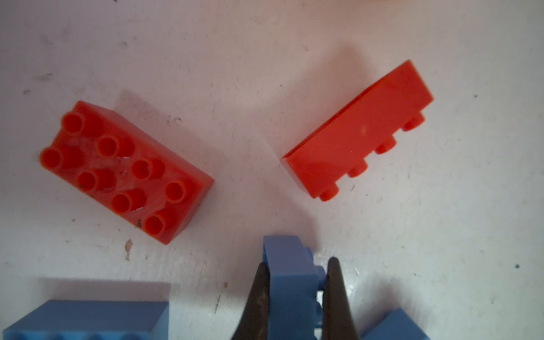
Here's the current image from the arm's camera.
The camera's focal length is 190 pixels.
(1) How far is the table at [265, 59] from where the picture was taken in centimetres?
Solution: 10
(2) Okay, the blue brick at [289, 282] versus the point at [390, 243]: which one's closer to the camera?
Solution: blue brick at [289, 282]
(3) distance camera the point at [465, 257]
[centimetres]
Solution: 11
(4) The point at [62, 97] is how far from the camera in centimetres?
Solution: 10
